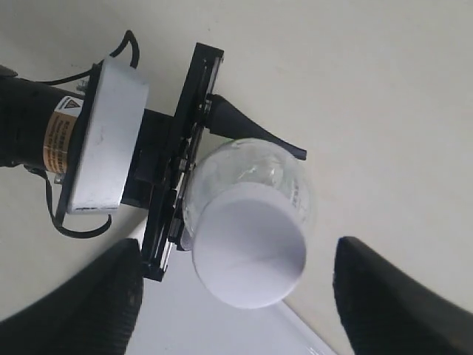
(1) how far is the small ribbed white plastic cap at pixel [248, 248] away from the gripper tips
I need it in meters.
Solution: 0.008
